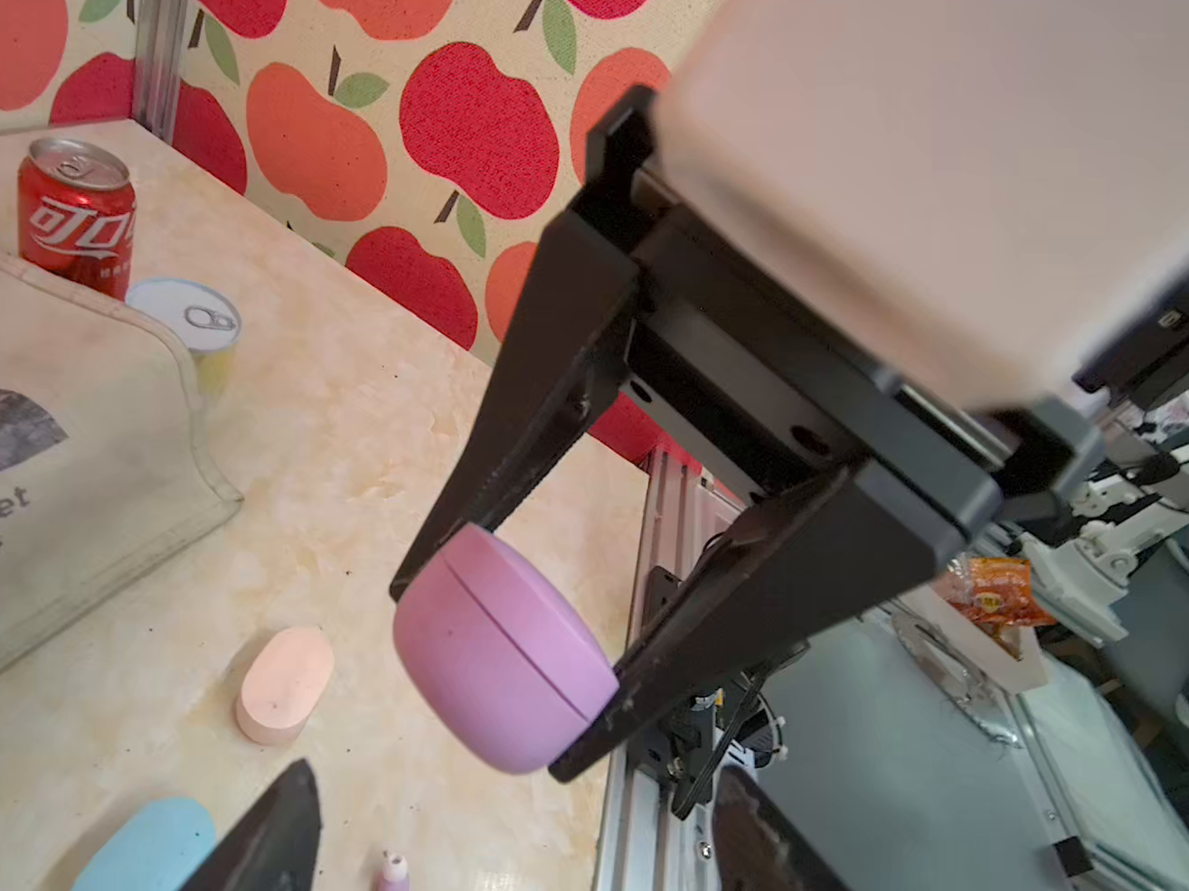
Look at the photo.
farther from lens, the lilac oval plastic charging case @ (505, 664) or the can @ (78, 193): can
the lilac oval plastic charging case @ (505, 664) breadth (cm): 3.7
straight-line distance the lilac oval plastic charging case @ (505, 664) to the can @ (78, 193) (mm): 439
